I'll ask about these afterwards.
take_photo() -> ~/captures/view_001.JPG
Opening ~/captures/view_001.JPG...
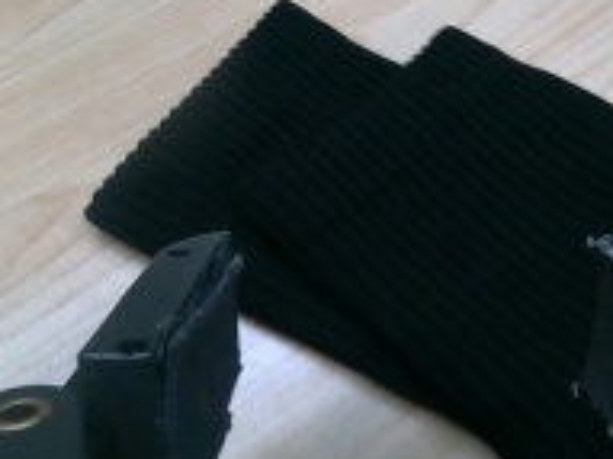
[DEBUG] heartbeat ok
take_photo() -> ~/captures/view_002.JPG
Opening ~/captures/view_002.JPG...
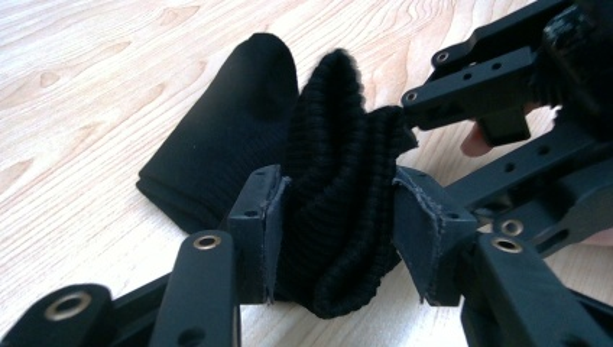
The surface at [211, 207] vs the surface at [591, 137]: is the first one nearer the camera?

No.

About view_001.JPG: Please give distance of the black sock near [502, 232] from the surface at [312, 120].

It's about 5.0 cm.

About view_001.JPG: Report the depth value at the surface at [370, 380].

13.5 cm.

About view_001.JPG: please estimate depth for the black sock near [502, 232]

14.5 cm or so.

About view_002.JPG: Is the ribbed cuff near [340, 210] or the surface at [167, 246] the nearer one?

It looks like the ribbed cuff near [340, 210] is nearer.

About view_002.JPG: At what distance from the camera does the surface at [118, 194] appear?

The depth is 15.7 cm.

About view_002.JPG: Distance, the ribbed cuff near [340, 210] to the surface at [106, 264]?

Around 11.1 cm, point to point.

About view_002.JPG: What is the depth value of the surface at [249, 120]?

Roughly 15.5 cm from the viewpoint.

